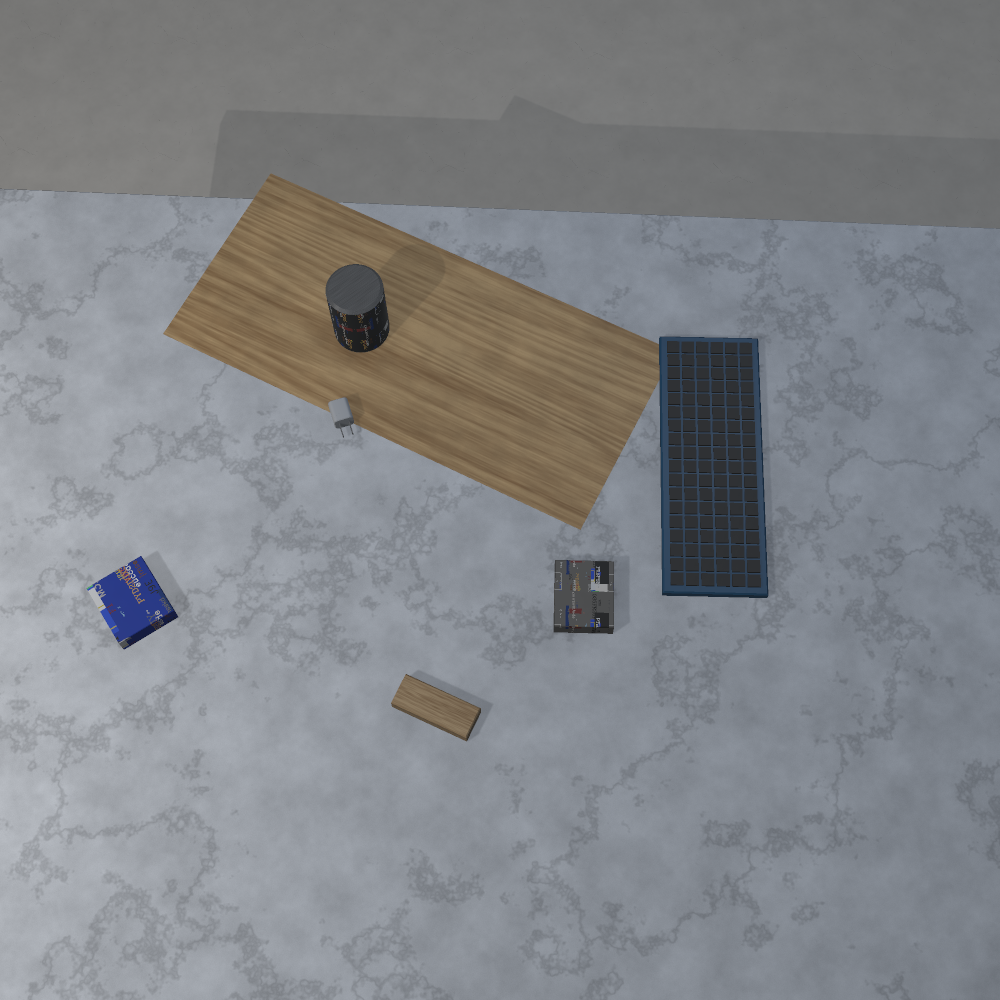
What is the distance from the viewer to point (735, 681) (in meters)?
1.842

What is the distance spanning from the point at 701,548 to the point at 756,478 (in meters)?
0.120

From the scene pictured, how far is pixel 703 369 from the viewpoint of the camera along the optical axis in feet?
6.509

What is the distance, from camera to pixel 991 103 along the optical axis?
2.922m

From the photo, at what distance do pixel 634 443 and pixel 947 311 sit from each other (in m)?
0.466

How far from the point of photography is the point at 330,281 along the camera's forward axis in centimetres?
193.2

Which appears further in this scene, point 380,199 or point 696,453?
point 380,199

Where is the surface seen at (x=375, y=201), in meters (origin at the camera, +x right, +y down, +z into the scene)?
(-0.234, -0.560, 2.851)

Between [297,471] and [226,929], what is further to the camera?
[297,471]

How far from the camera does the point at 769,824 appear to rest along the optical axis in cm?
177.7

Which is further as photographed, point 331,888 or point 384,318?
point 384,318

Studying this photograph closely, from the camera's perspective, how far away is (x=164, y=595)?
73.29 inches

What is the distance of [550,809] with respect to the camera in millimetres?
1786

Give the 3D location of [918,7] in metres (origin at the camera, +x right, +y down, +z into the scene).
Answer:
(0.830, -0.976, 3.010)

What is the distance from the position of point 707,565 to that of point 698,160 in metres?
1.239

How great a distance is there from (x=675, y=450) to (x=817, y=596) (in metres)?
0.256

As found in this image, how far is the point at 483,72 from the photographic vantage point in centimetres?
296.1
